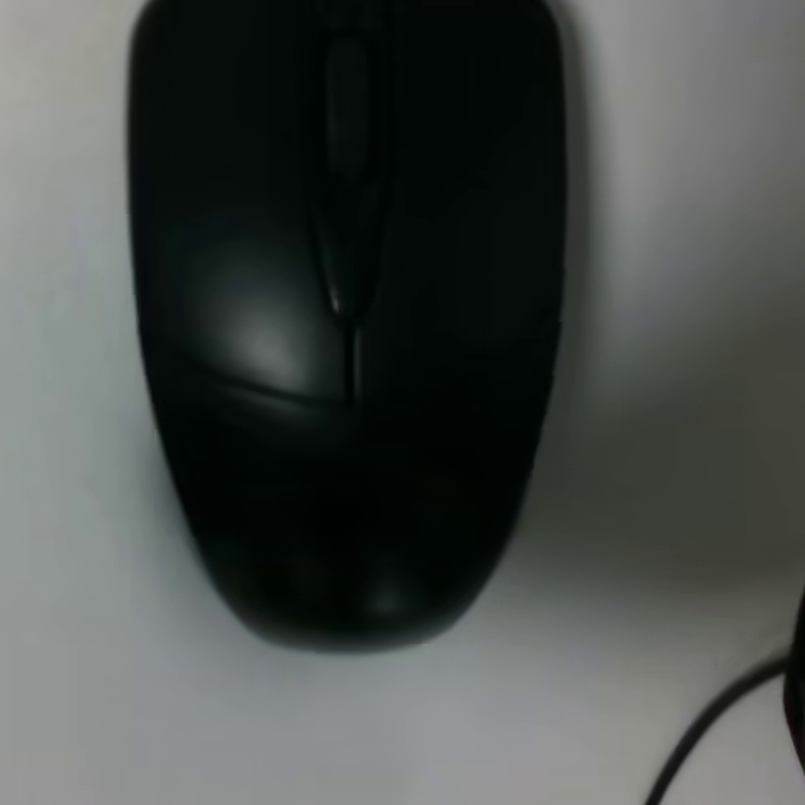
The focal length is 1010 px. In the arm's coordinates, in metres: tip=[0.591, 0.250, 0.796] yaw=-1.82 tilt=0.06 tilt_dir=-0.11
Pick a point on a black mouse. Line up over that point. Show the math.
Black mouse: at (346, 163)
Spot straight below the gripper: (349, 586)
Offset right in the image ≈ 0.000 m
Offset up in the image ≈ 0.056 m
Image right, in the arm's axes = (cos(yaw), sin(yaw)) = (cos(-1.82), sin(-1.82)) = (-0.247, -0.969)
Image up, in the arm's axes = (-sin(yaw), cos(yaw)) = (0.969, -0.247)
Move = offset right * image right + offset up * image up = 0.000 * (-0.247, -0.969) + 0.056 * (0.969, -0.247) = (0.054, -0.014) m
Target = tip + move = (0.591, 0.250) + (0.054, -0.014) = (0.645, 0.236) m
Length of the move = sqrt(0.054^2 + (-0.014)^2) = 0.056 m
Lined up before the move (within 0.02 m)? 0.056 >= 0.02, so no
